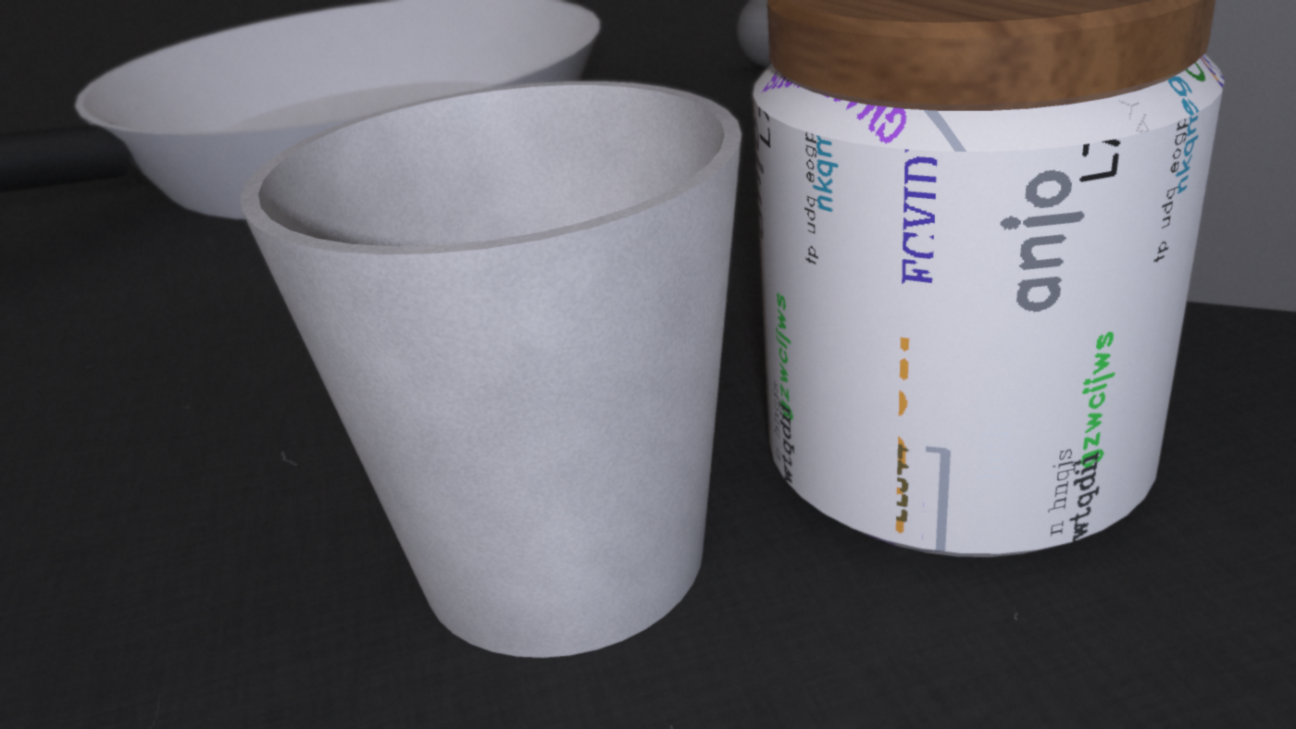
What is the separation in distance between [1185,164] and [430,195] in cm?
14.9

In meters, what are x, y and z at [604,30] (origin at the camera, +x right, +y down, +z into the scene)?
(-0.028, -0.216, 0.695)

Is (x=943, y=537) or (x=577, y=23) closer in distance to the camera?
(x=943, y=537)

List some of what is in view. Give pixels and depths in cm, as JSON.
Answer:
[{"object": "pan", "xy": [291, 90], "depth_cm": 59.5}, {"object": "jar", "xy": [978, 257], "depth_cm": 18.9}]

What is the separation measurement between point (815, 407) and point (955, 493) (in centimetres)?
3.3

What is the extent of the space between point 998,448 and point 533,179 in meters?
0.114

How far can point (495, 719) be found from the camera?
203 millimetres

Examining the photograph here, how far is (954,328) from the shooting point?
197mm

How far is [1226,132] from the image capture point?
290 millimetres

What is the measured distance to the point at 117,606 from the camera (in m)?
0.243

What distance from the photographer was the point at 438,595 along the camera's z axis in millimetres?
217

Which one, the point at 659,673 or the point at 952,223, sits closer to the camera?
the point at 952,223

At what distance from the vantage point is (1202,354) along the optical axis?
0.291 metres

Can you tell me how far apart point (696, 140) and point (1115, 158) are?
7.7 centimetres

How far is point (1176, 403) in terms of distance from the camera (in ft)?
0.892

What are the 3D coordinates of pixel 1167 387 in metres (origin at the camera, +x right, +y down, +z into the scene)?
(0.107, 0.005, 0.222)

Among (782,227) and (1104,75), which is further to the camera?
(782,227)

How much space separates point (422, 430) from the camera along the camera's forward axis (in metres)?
0.182
